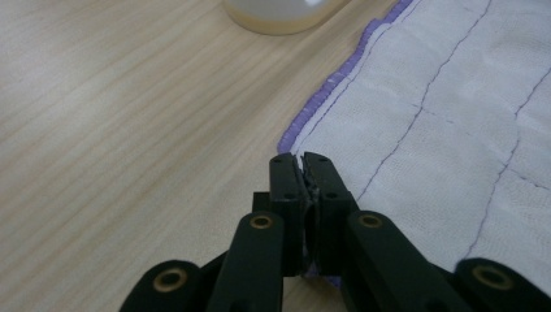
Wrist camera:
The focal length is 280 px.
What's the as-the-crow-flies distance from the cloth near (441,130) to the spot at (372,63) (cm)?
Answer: approx. 5.0 cm
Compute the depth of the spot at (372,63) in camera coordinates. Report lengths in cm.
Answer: approx. 15.3 cm
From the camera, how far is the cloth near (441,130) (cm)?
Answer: approx. 13.6 cm
